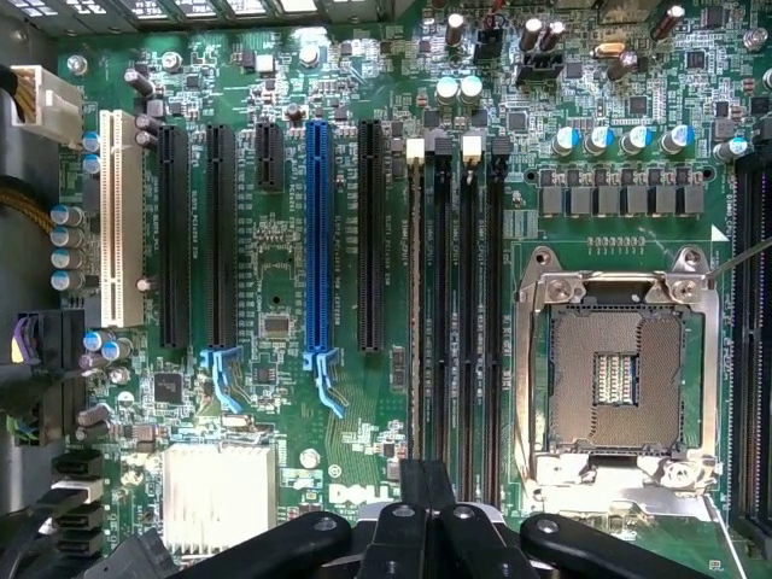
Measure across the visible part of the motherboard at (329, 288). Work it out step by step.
True size ≈ 27.4 cm
Edges: (57, 288), (737, 288)
Size in the image = 737 − 57 = 680 px
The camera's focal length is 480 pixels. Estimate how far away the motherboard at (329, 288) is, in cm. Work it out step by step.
Distance = focal length × true size ÷ size in the image = 480 × 27.4 ÷ 680 = 19.3 cm
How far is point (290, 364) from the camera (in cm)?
19.8
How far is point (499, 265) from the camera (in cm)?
18.7
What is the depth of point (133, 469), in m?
0.205
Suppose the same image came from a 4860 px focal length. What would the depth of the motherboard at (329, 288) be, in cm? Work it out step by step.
Distance = focal length × true size ÷ size in the image = 4860 × 27.4 ÷ 680 = 195.8 cm
